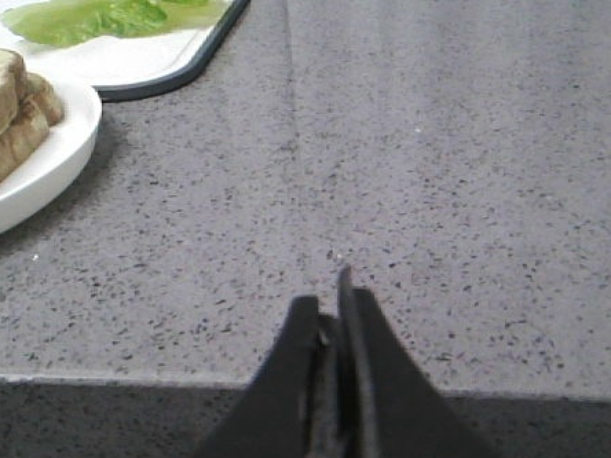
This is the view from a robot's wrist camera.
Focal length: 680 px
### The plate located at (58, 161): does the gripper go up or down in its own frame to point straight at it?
down

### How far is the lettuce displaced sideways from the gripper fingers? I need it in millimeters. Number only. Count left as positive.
+116

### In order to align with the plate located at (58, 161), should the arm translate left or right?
left

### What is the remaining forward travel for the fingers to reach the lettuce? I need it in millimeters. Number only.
389

